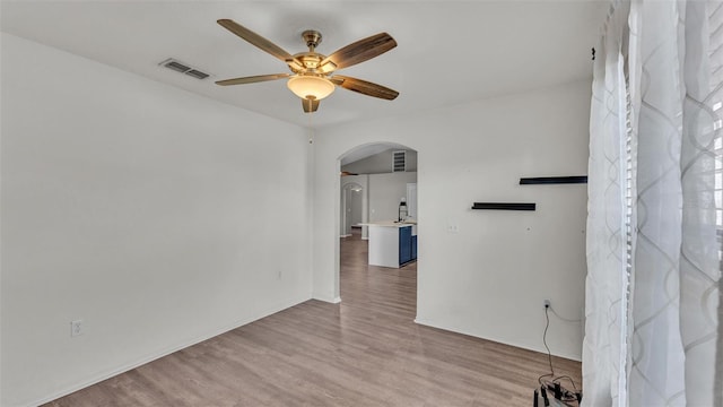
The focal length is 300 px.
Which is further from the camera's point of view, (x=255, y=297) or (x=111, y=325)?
(x=255, y=297)

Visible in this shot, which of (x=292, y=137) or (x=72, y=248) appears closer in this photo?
(x=72, y=248)

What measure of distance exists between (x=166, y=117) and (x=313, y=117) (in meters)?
1.69

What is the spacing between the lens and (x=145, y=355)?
279cm

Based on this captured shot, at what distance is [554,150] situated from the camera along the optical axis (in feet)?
9.86

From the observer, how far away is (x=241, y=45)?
220 centimetres

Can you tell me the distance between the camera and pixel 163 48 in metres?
2.26

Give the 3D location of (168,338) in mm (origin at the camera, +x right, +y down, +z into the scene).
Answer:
(-1898, 1330, 2980)

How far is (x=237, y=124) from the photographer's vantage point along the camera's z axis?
3609 mm

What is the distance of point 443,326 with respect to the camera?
3588mm

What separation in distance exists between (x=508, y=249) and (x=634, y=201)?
2543 millimetres

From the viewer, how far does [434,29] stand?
2006 millimetres

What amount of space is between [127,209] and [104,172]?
0.35m

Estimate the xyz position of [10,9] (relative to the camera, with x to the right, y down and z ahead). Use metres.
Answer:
(-2.13, -1.18, 1.84)

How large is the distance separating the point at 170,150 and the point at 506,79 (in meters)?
3.31

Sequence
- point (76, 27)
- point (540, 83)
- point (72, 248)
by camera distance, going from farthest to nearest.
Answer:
point (540, 83)
point (72, 248)
point (76, 27)

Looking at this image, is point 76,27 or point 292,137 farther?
point 292,137

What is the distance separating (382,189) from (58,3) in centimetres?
918

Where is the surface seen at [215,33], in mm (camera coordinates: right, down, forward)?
(-994, -1155, 2055)

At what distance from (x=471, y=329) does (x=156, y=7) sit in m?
3.92

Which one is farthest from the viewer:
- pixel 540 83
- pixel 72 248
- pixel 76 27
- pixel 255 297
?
pixel 255 297

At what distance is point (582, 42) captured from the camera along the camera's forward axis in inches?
85.1

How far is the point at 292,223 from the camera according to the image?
4398 millimetres
